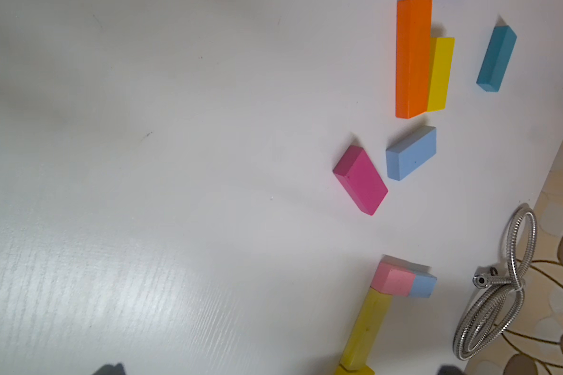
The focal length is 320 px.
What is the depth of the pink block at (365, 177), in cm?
28.5
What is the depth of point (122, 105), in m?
0.165
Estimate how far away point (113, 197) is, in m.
0.174
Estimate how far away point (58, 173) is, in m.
0.157
